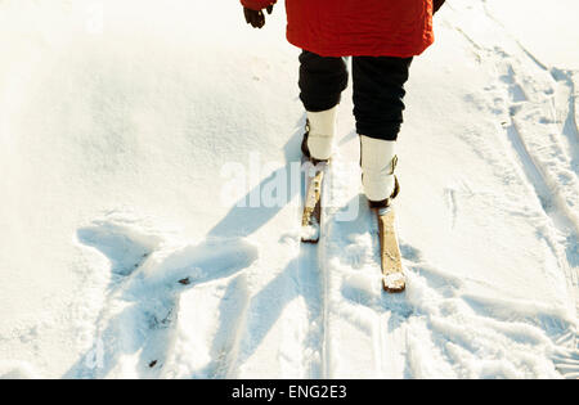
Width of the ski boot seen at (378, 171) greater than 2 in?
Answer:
Yes
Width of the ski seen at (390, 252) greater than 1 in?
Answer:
Yes
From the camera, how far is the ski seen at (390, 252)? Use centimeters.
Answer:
193.9 cm
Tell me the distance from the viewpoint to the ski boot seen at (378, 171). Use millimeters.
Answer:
1968 mm
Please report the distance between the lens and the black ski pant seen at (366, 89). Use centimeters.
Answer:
181.4 cm
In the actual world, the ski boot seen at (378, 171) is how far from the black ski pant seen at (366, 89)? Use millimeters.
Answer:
288 mm
